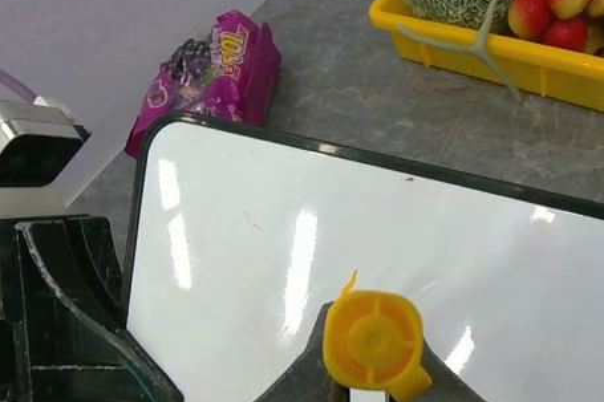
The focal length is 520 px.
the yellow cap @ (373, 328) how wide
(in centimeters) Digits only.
1.7

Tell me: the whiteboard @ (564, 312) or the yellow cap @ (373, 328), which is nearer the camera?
yellow cap

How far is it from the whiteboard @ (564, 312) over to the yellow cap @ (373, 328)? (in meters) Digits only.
0.132

